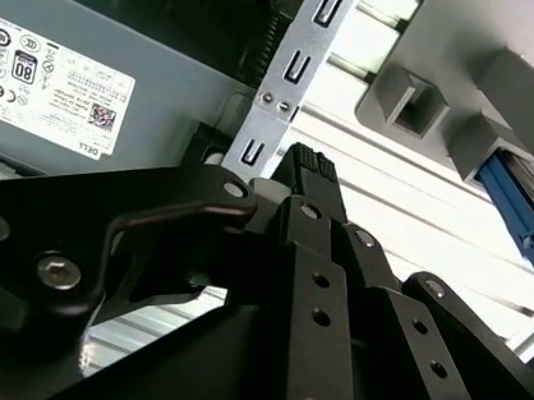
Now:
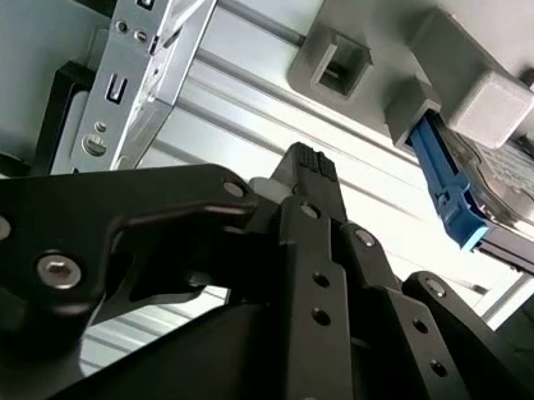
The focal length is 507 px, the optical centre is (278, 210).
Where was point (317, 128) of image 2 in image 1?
[382, 161]
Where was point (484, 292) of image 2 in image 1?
[532, 314]
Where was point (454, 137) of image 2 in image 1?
[526, 176]
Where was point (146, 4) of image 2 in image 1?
[292, 78]
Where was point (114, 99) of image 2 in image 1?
[248, 161]
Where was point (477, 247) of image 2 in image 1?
out of view
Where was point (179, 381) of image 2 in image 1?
on the gripper
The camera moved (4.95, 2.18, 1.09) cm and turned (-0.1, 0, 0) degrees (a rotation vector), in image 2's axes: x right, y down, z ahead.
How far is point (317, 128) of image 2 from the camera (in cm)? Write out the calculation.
Match in image 1: (382, 161)
Lens distortion: small
Without the rotation = (382, 161) rotated by (0.1, 0, 0) degrees = (382, 160)
Parallax in x = 382 - 317 = 65 px
Pixels from centre = 382 - 278 = 104 px
Depth = (focal length * move right - pixels from centre * move ahead) / parallax = (507 * 4.95 - 104 * 1.09) / 65 = (2509.65 - 113.36) / 65 = 2396.29 / 65 = 36.9 cm
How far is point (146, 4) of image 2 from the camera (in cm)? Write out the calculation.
Match in image 1: (292, 78)
Lens distortion: small
Without the rotation = (292, 78) rotated by (0.1, 0, 0) degrees = (292, 77)
Parallax in x = 292 - 146 = 146 px
Pixels from centre = 292 - 278 = 14 px
Depth = (focal length * move right - pixels from centre * move ahead) / parallax = (507 * 4.95 - 14 * 1.09) / 146 = (2509.65 - 15.26) / 146 = 2494.39 / 146 = 17.1 cm
